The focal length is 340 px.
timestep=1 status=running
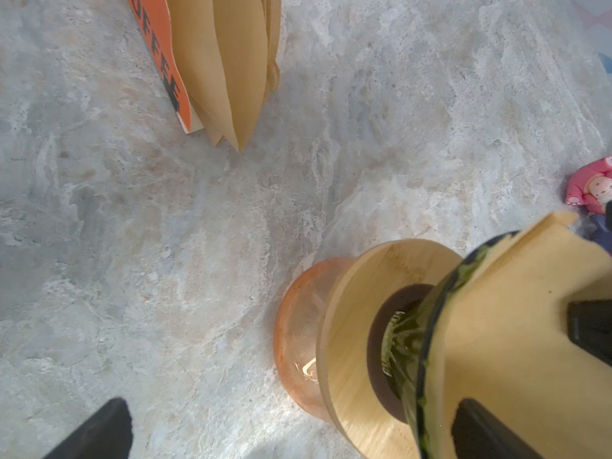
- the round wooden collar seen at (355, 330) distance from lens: 6 in
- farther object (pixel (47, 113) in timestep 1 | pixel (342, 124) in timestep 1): pixel (342, 124) in timestep 1
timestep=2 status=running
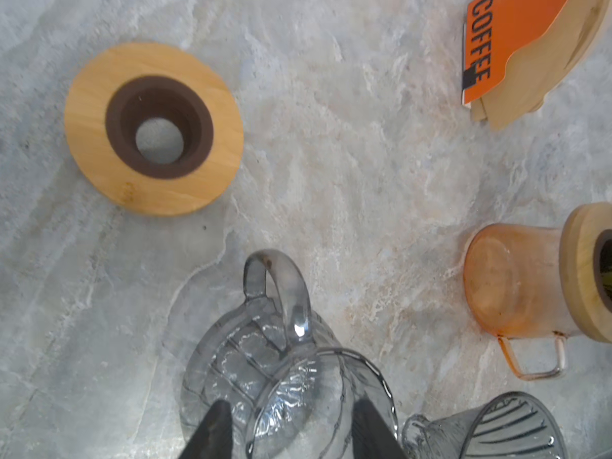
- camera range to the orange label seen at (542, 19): 12 in
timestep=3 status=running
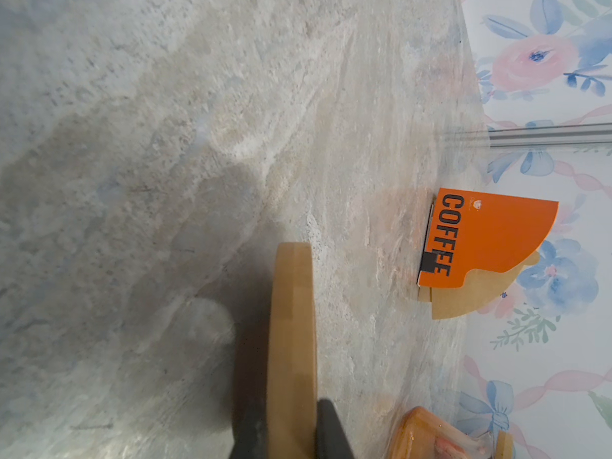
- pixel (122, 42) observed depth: 4 in
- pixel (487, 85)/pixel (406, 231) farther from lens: pixel (487, 85)
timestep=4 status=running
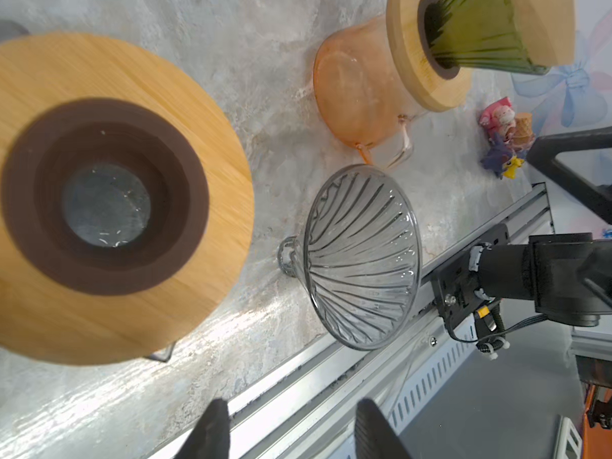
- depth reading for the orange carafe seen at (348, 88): 11 in
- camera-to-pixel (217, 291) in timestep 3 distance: 5 in
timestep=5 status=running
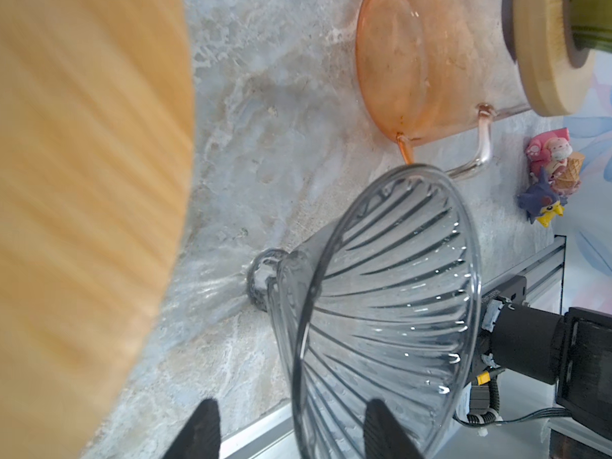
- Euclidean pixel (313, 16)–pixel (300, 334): 7 in
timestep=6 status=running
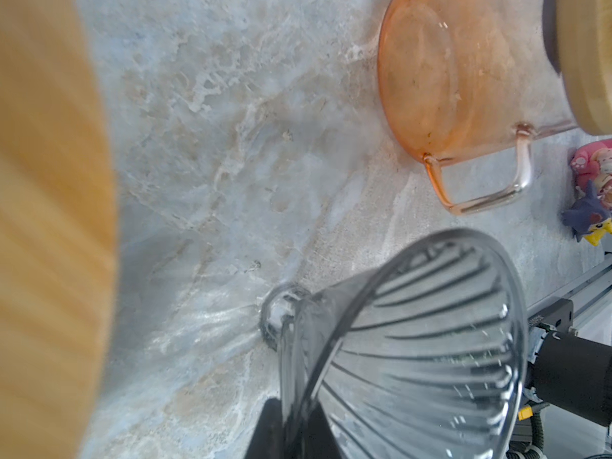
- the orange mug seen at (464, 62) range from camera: 6 in
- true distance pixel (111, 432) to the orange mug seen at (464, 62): 8 in
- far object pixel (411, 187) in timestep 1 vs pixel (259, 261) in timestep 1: pixel (411, 187) in timestep 1
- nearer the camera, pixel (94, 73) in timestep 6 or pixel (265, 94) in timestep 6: pixel (94, 73) in timestep 6
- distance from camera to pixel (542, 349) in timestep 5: 13 in
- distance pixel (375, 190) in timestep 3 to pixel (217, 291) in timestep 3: 6 in
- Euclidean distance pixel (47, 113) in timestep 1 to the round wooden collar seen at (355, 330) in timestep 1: 9 in
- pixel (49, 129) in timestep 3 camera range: 3 in
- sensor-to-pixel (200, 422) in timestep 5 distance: 3 in
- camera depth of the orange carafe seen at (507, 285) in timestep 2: 11 in
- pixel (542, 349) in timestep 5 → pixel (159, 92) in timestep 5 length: 14 in
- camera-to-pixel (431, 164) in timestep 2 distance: 13 in
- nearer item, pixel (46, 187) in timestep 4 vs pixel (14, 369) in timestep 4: pixel (46, 187) in timestep 4
